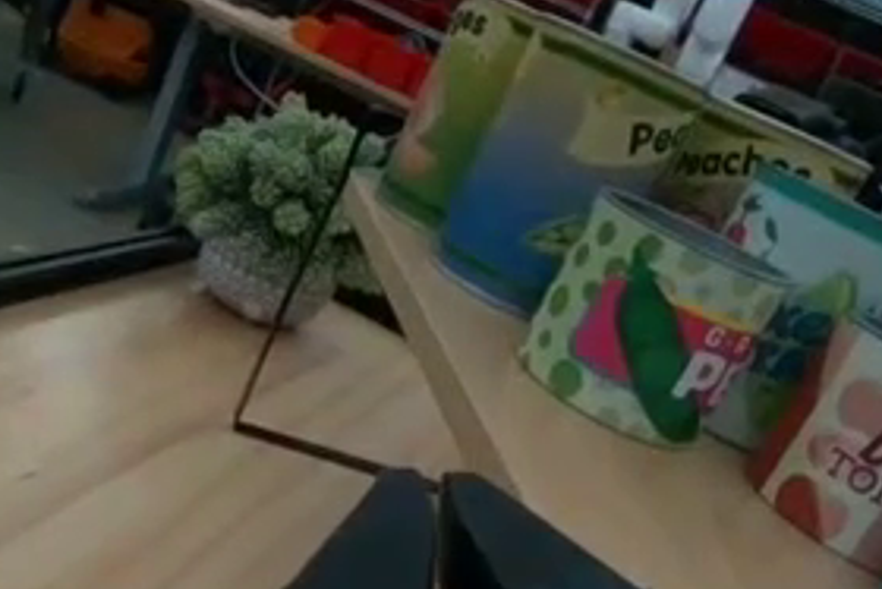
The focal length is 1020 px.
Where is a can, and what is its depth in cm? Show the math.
Position in the image: (659, 300)
Edges: (558, 276), (739, 371)
Span in the image = sqrt((739 - 558)^2 + (371 - 276)^2) = 204 px
Physical span: about 5.9 cm
Distance = focal length * physical span / span in the image = 1020 * 5.9 / 204 = 29.5 cm
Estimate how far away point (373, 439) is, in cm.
59.8
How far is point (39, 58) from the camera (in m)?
5.029
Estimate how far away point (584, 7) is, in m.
4.377
